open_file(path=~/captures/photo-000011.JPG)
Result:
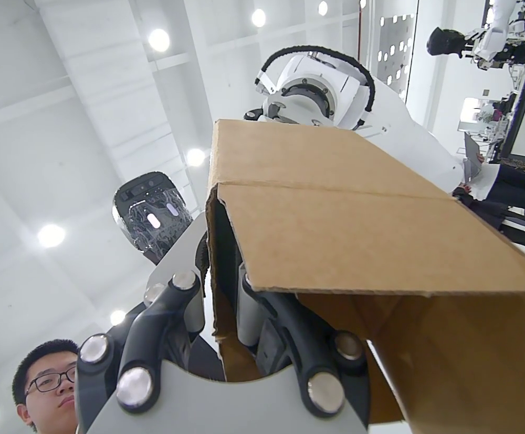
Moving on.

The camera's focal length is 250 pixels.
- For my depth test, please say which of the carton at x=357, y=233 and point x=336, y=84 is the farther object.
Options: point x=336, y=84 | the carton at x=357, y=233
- point x=336, y=84
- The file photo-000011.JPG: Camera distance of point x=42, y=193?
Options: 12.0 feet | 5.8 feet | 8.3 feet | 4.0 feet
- 8.3 feet
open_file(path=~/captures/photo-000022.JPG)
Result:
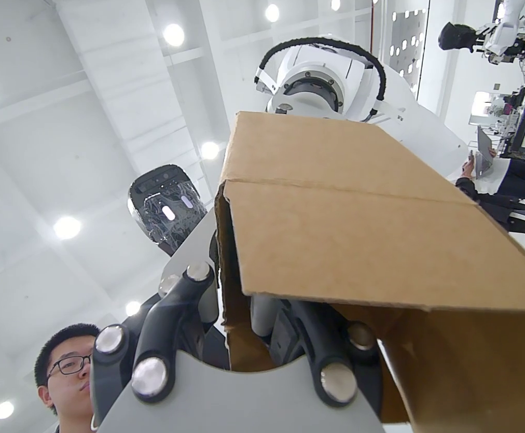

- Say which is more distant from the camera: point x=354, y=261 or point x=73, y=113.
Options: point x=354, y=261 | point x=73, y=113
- point x=73, y=113
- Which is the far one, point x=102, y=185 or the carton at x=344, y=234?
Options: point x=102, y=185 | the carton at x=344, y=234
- point x=102, y=185
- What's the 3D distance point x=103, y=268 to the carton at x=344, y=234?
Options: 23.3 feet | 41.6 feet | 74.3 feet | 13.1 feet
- 13.1 feet
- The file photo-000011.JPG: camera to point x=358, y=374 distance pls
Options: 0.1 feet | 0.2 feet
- 0.2 feet
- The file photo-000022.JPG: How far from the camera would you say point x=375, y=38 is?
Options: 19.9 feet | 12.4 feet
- 19.9 feet
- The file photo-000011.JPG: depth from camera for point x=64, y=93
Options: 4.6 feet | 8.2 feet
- 8.2 feet
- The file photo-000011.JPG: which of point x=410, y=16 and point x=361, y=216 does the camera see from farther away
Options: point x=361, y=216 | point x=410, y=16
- point x=410, y=16
